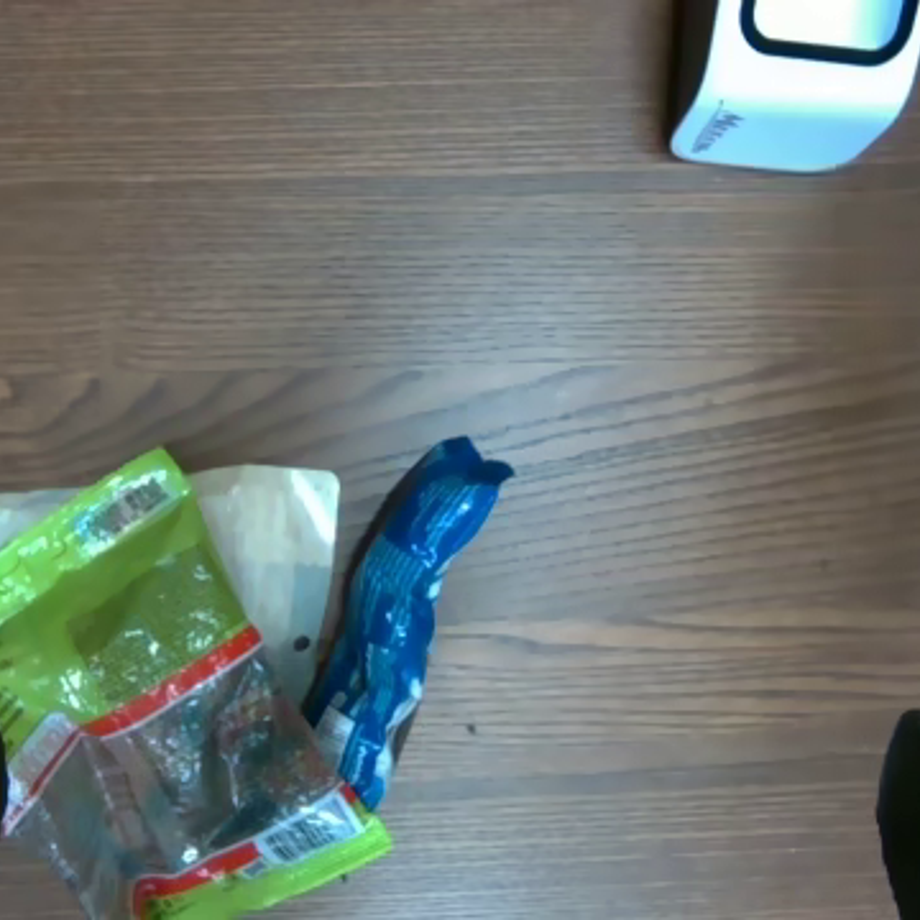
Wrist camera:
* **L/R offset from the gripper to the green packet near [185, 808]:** left: 0.094 m
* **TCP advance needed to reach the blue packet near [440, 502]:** 0.231 m
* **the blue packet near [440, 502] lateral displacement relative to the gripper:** right: 0.004 m
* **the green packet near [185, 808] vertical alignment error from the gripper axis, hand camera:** down: 0.187 m
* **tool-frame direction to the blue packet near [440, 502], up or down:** down
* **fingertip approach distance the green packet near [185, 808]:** 0.156 m
